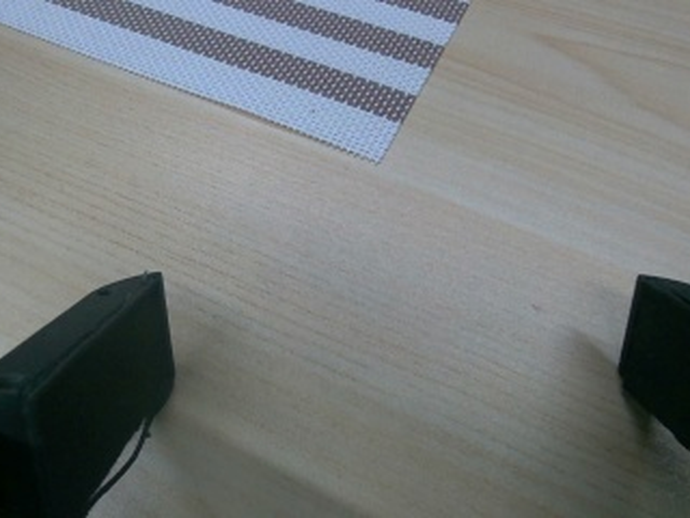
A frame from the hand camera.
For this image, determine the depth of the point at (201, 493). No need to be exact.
3 inches

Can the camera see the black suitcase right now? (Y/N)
N

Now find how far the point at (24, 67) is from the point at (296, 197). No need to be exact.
4 inches

